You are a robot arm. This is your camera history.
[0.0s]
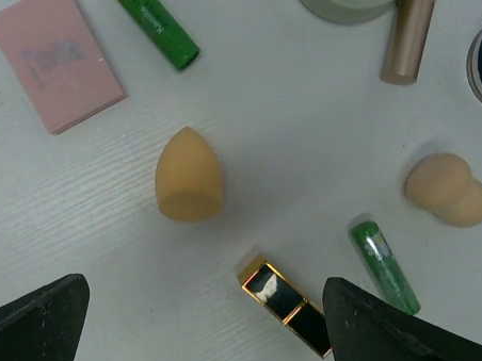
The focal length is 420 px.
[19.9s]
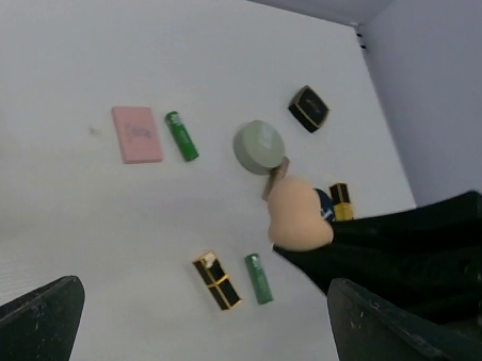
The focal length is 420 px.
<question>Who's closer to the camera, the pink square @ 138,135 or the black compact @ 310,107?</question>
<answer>The pink square</answer>
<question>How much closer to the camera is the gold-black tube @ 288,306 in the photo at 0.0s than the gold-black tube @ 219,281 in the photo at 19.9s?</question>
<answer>24.9 cm</answer>
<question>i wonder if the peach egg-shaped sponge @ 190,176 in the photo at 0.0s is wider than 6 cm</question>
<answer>No</answer>
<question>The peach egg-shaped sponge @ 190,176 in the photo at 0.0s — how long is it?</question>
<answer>About 5.7 cm</answer>
